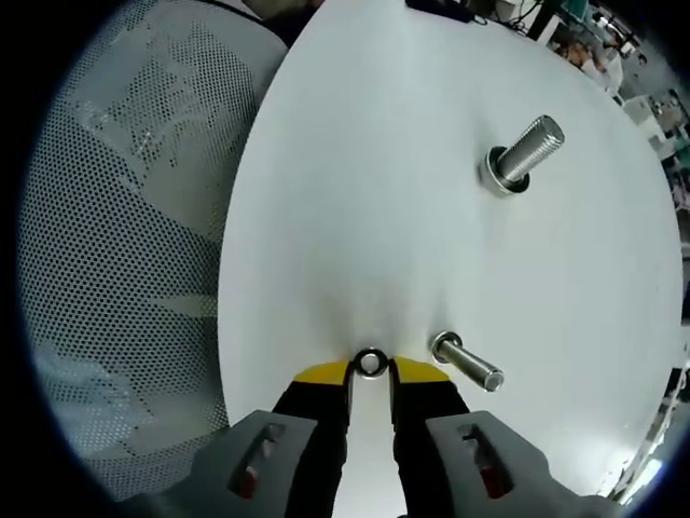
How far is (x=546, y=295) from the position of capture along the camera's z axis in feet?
0.403

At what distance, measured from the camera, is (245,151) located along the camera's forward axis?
14.6 centimetres

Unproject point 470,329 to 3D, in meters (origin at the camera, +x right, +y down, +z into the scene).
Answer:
(0.069, 0.043, 0.123)

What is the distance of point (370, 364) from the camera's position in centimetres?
12.2

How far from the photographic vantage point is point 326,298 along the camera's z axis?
5.07 inches

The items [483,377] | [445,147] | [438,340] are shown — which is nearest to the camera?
[483,377]

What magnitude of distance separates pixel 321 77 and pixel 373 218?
0.146 meters

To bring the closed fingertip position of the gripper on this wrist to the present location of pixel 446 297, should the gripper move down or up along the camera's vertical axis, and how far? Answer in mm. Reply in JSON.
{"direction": "up", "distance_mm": 33}

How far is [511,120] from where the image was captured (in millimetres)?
144

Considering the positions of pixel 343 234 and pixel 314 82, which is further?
pixel 314 82

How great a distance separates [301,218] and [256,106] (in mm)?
150

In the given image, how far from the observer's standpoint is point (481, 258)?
0.128 metres

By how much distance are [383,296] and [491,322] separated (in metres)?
0.072

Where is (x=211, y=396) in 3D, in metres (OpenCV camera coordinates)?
(-0.119, 0.113, 0.133)

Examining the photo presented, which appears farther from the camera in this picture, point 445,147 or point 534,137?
point 445,147

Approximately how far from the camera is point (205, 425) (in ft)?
0.402

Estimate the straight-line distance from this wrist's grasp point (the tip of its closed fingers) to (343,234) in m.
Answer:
0.072

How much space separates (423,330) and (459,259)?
48 mm

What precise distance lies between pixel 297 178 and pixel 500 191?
14.1 cm

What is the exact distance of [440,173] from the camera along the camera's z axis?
13.7 centimetres

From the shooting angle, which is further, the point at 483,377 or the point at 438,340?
the point at 438,340

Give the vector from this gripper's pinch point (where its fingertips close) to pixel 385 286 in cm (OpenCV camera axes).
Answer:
(0.4, -4.0, 0.1)

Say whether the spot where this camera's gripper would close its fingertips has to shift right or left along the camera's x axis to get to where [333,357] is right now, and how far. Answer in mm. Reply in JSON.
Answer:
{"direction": "left", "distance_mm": 25}

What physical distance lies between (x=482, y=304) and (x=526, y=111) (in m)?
0.202

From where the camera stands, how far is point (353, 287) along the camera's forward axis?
12.9 centimetres

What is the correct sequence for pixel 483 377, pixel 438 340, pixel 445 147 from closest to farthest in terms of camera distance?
pixel 483 377 → pixel 438 340 → pixel 445 147

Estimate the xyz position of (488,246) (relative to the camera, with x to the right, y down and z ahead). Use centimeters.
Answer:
(8.4, -0.8, 12.9)
